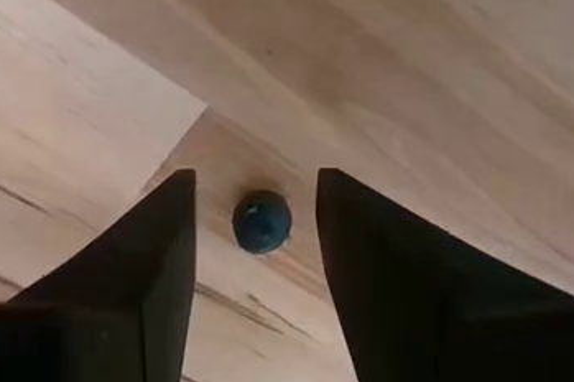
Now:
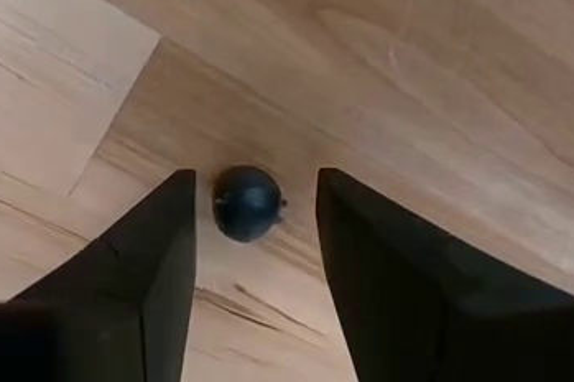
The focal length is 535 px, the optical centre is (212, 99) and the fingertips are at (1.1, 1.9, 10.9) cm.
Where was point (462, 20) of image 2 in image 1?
[454, 118]
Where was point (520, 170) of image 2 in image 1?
[493, 235]
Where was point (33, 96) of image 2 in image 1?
[100, 139]
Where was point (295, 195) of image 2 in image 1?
[300, 230]
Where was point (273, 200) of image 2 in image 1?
[284, 227]
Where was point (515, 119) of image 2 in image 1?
[490, 195]
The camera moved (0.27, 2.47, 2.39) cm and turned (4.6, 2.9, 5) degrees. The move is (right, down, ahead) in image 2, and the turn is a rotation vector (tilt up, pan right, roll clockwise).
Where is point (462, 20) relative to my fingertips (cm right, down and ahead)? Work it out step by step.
Same point in image 1: (454, 118)
Lens distortion: small
Corrected for the turn = (454, 118) rotated by (-4.6, -2.9, -5) degrees = (426, 141)
Parallax in y = 141 - 20 = 121 px
Pixels from centre = 141 - 99 = 42 px
Depth = (focal length × move down - pixels from centre × move ahead) / parallax = (535 × 2.47 - 42 × 2.39) / 121 = (1321.45 - 100.38) / 121 = 1221.07 / 121 = 10.1 cm
Right of the camera = (x - centre x) × depth / focal length = (462 - 212) × 10.1 / 535 = 4.7 cm
Down from the camera = (y - centre y) × depth / focal length = (20 - 99) × 10.1 / 535 = -1.5 cm
From the fingertips = (right, down, depth) - fingertips = (4.7, -1.5, 10.1) - (1.1, 1.9, 10.9) = (3.6, -3.4, -0.8) cm
Between the fingers? no
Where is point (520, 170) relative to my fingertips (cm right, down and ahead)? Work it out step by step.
Same point in image 1: (493, 235)
Lens distortion: small
Corrected for the turn = (493, 235) rotated by (-4.6, -2.9, -5) degrees = (477, 254)
Parallax in y = 254 - 170 = 84 px
Pixels from centre = 254 - 99 = 155 px
Depth = (focal length × move down - pixels from centre × move ahead) / parallax = (535 × 2.47 - 155 × 2.39) / 84 = (1321.45 - 370.45) / 84 = 951 / 84 = 11.3 cm
Right of the camera = (x - centre x) × depth / focal length = (520 - 212) × 11.3 / 535 = 6.5 cm
Down from the camera = (y - centre y) × depth / focal length = (170 - 99) × 11.3 / 535 = 1.5 cm
From the fingertips = (right, down, depth) - fingertips = (6.5, 1.5, 11.3) - (1.1, 1.9, 10.9) = (5.4, -0.4, 0.4) cm
Between the fingers? no
